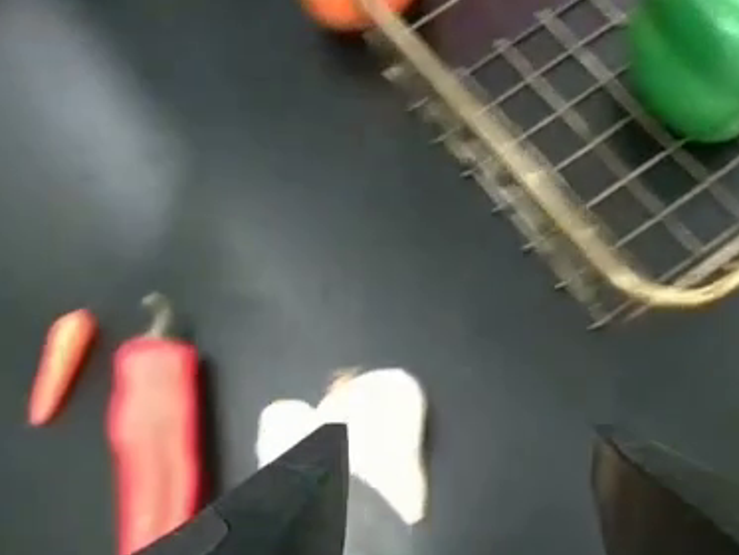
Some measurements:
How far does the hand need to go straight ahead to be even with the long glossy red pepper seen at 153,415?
roughly 6.1 in
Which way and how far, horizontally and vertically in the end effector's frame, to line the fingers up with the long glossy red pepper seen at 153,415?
left by 5.1 in and down by 2.7 in
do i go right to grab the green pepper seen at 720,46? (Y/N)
Y
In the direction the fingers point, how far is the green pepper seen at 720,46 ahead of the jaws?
roughly 7.4 in
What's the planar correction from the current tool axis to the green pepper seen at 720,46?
right by 4.3 in and up by 3.1 in
